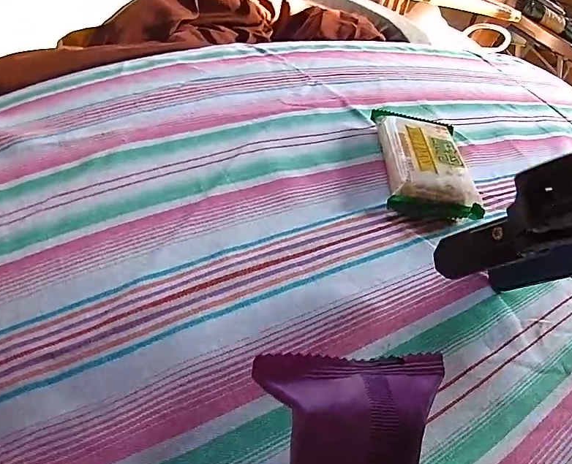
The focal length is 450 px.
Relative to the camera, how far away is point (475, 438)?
148mm

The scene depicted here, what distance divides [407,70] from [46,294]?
0.40m

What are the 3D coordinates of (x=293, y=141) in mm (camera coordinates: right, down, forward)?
(5, -59, 288)

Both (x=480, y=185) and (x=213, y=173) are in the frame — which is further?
(x=480, y=185)

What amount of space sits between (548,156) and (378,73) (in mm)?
176

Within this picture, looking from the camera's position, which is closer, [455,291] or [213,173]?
[455,291]

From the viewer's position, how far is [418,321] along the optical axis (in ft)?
0.62

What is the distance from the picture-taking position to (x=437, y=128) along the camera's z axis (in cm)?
30.3

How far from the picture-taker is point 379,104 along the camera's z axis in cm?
35.7

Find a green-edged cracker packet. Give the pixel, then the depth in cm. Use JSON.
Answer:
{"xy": [426, 162], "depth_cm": 26.3}

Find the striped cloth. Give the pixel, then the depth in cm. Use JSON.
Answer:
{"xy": [72, 282], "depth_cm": 17.7}

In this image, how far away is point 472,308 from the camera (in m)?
0.20

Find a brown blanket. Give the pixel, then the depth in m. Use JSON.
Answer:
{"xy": [221, 14], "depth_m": 0.565}

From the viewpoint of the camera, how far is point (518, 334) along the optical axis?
193mm

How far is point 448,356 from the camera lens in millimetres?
176

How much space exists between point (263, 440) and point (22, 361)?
0.10 metres

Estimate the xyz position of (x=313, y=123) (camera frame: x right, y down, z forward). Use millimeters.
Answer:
(19, -78, 311)

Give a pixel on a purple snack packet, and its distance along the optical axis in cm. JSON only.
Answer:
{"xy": [346, 443], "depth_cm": 10.7}

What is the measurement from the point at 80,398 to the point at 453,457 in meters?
0.14

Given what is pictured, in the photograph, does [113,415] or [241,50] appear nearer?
[113,415]

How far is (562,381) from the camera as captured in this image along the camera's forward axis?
17.5 cm
